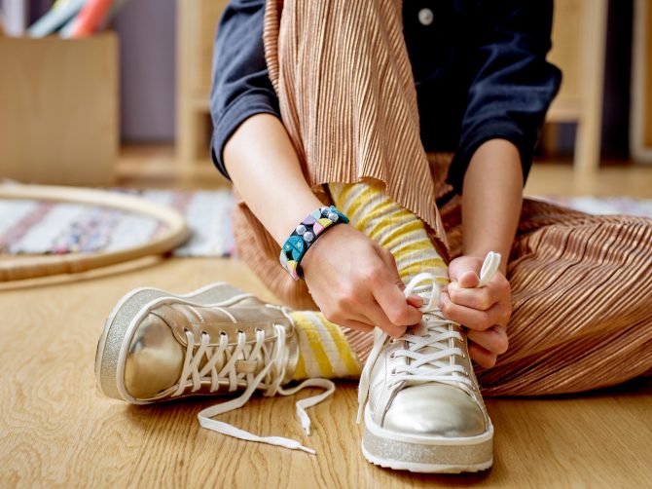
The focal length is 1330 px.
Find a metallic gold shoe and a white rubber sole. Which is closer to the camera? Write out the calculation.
Metallic gold shoe: pixel (200, 352), depth ≈ 96.3 cm
White rubber sole: pixel (426, 450), depth ≈ 85.1 cm
Comparison: 85.1 < 96.3
Answer: white rubber sole
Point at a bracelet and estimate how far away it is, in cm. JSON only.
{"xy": [307, 238], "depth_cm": 92.1}
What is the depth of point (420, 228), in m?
0.981
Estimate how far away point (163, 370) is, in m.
0.945
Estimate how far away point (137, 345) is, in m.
0.934
